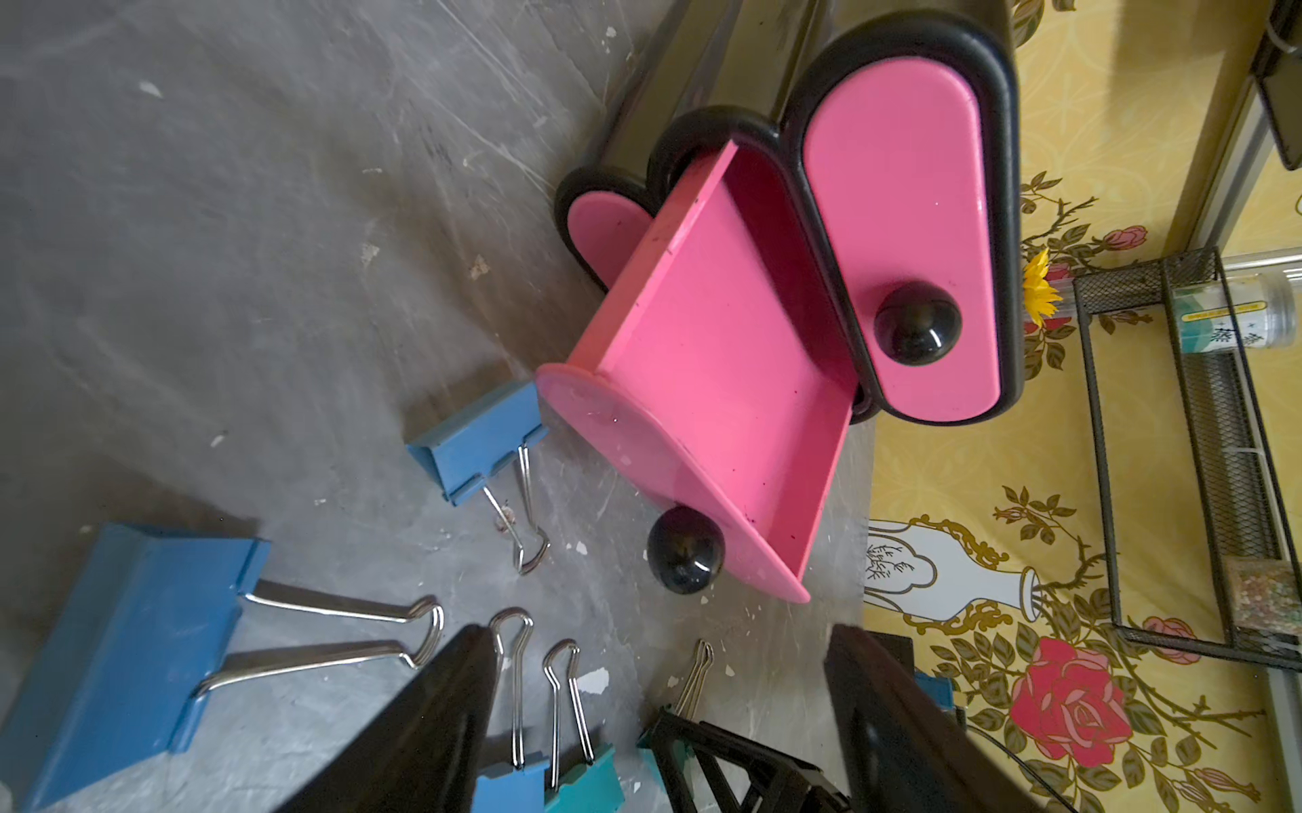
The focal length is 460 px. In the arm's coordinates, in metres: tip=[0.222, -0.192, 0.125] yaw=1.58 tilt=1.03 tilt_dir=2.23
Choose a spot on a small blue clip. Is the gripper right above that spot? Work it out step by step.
Small blue clip: at (479, 444)
Going straight down, the gripper lands at: (397, 558)
Error right in the picture ≈ 0.021 m
Error up in the picture ≈ 0.040 m
Picture right, in the arm's axes = (cos(yaw), sin(yaw)) = (cos(1.58), sin(1.58)) = (-0.009, 1.000)
Picture up, in the arm's axes = (-sin(yaw), cos(yaw)) = (-1.000, -0.009)
Move = error right × picture right + error up × picture up = 0.021 × (-0.009, 1.000) + 0.040 × (-1.000, -0.009) = (-0.040, 0.021) m
New position = tip + move = (0.222, -0.192) + (-0.040, 0.021) = (0.182, -0.171) m
Distance to move = √((-0.040)² + 0.021²) = 0.045 m
Lined up (within 0.02 m)? 0.045 ≥ 0.02, so no
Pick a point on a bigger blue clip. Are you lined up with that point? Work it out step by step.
Bigger blue clip: at (133, 633)
Going straight down, the gripper lands at: (397, 558)
Error right in the picture ≈ -0.065 m
Error up in the picture ≈ 0.001 m
Picture right, in the arm's axes = (cos(yaw), sin(yaw)) = (cos(1.58), sin(1.58)) = (-0.009, 1.000)
Picture up, in the arm's axes = (-sin(yaw), cos(yaw)) = (-1.000, -0.009)
Move = error right × picture right + error up × picture up = -0.065 × (-0.009, 1.000) + 0.001 × (-1.000, -0.009) = (0.000, -0.065) m
New position = tip + move = (0.222, -0.192) + (0.000, -0.065) = (0.222, -0.257) m
Distance to move = √(0.000² + (-0.065)²) = 0.065 m
Lined up (within 0.02 m)? 0.065 ≥ 0.02, so no
